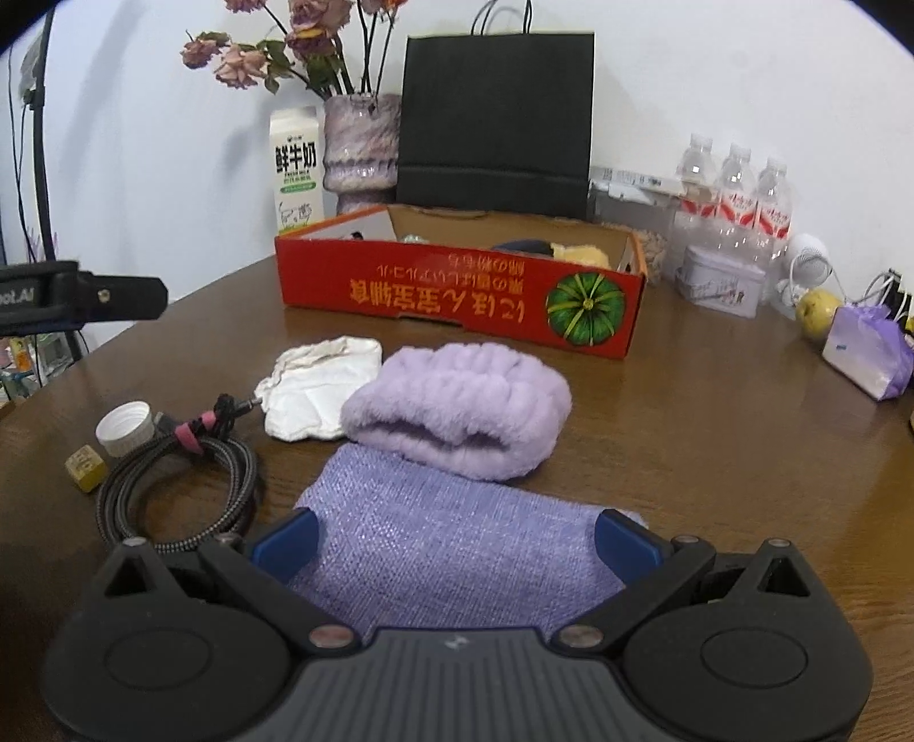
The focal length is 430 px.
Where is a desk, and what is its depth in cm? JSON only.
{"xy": [713, 456], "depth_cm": 21.4}
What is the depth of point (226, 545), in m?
0.08
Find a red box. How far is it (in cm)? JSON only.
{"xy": [457, 297], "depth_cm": 32.3}
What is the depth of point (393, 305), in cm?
34.6
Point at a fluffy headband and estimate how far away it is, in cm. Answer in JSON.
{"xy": [462, 411], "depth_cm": 16.7}
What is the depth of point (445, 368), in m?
0.18
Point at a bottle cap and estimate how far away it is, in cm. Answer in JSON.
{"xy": [124, 428], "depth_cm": 19.4}
